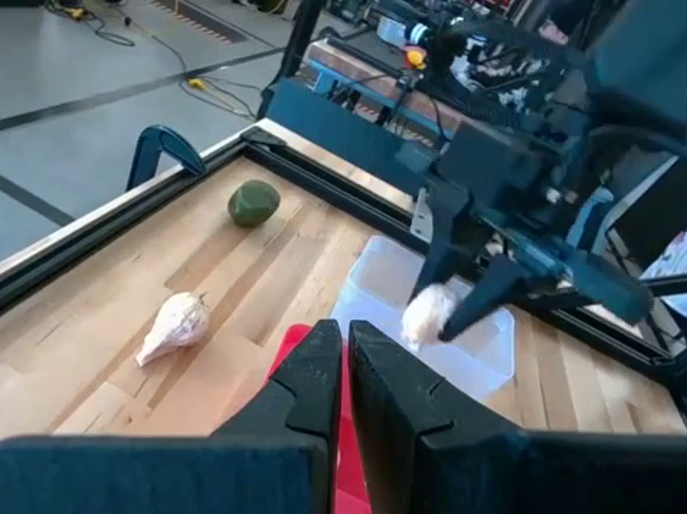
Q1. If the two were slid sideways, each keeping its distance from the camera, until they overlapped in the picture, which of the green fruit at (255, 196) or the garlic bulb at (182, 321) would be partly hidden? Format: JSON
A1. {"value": "the green fruit"}

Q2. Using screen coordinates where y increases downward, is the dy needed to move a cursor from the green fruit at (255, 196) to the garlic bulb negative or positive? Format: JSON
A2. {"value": "positive"}

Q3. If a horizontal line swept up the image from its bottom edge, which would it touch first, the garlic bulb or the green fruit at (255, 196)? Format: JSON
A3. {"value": "the garlic bulb"}

